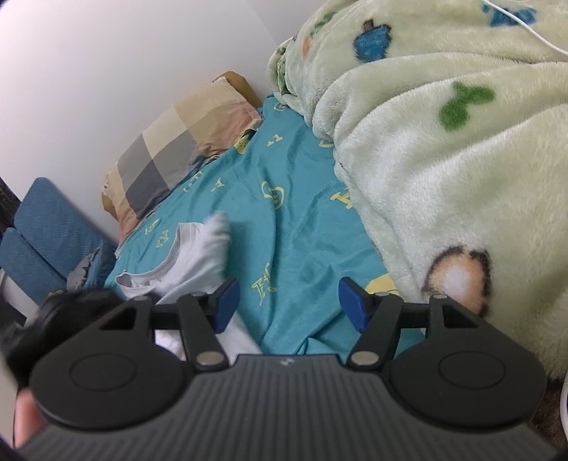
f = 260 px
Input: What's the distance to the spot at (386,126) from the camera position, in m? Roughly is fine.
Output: ~0.18 metres
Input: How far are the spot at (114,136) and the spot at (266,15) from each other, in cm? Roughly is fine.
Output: ~90 centimetres
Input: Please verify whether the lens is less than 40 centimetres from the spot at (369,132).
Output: Yes
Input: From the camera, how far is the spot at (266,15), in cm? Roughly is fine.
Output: ~93 centimetres
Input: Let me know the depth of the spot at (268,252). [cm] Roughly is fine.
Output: ~38 centimetres
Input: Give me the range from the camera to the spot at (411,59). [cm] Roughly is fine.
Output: ~17 centimetres
